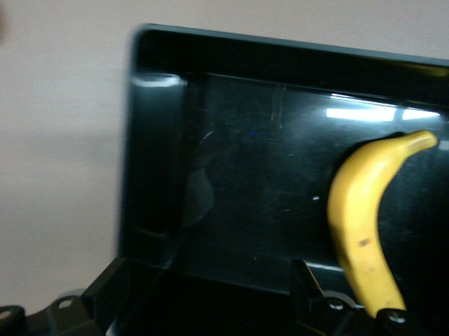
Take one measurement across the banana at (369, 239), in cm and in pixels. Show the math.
True size ≈ 14.9 cm
Edges: (358, 298), (389, 138)
Apparent size = sqrt((389 - 358)^2 + (298 - 138)^2) = 163 px
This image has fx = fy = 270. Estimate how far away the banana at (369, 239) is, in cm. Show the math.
Depth = focal length * true size / apparent size = 270 * 14.9 / 163 = 24.7 cm
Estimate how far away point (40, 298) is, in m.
0.336
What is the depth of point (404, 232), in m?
0.272
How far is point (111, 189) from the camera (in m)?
0.301
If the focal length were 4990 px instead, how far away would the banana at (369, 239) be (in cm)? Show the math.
Depth = focal length * true size / apparent size = 4990 * 14.9 / 163 = 456.1 cm
